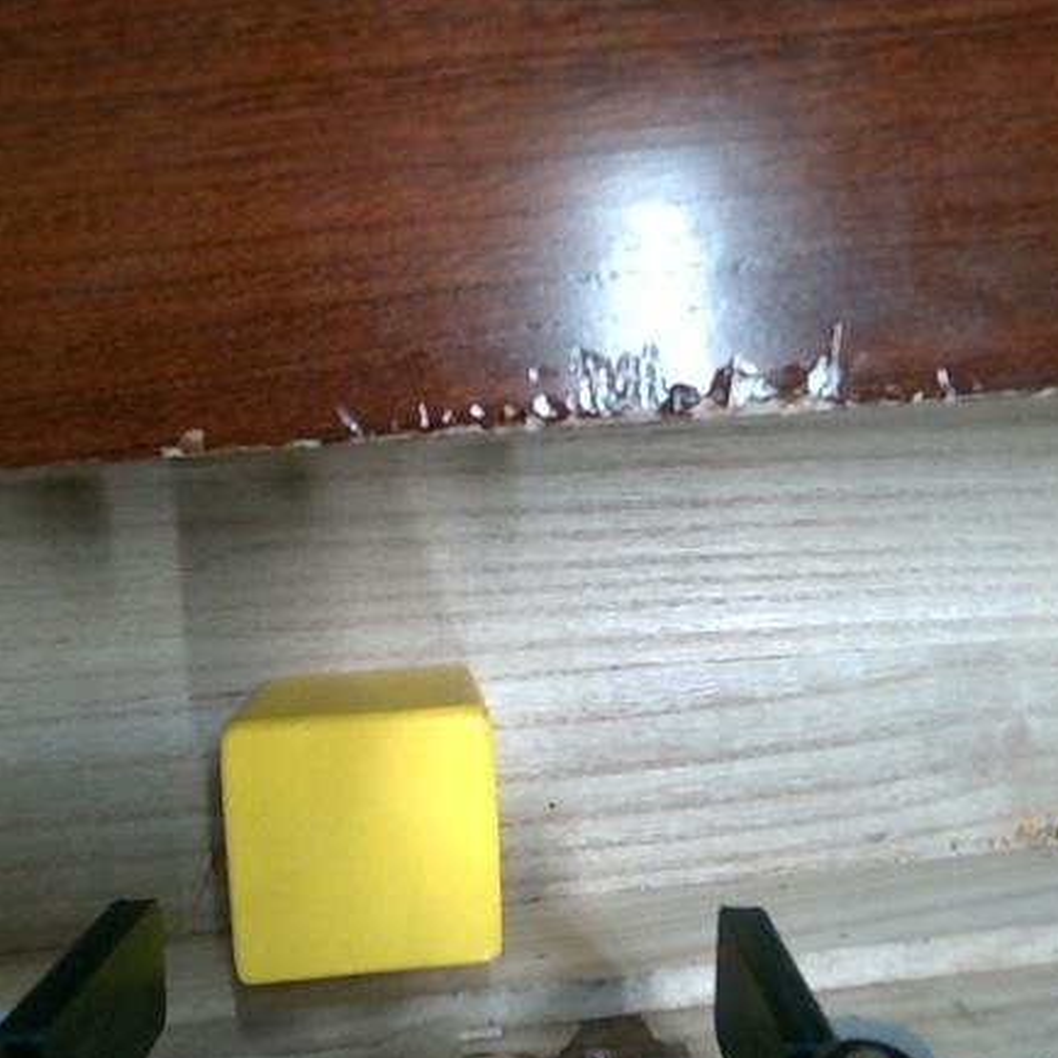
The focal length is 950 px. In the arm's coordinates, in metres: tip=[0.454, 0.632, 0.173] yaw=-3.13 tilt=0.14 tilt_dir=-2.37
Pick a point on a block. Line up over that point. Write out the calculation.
Block: pixel (366, 822)
Going straight down, the gripper lands at: (446, 910)
Offset right in the image ~ -0.014 m
Offset up in the image ~ 0.018 m
Image right, in the arm's axes = (cos(yaw), sin(yaw)) = (cos(-3.13), sin(-3.13)) = (-1.000, -0.012)
Image up, in the arm's axes = (-sin(yaw), cos(yaw)) = (0.012, -1.000)
Move = offset right * image right + offset up * image up = -0.014 * (-1.000, -0.012) + 0.018 * (0.012, -1.000) = (0.014, -0.018) m
Target = tip + move = (0.454, 0.632) + (0.014, -0.018) = (0.468, 0.614) m
Length of the move = sqrt(0.014**2 + (-0.018)**2) = 0.023 m
Lined up before the move (within 0.02 m)? 0.023 >= 0.02, so no
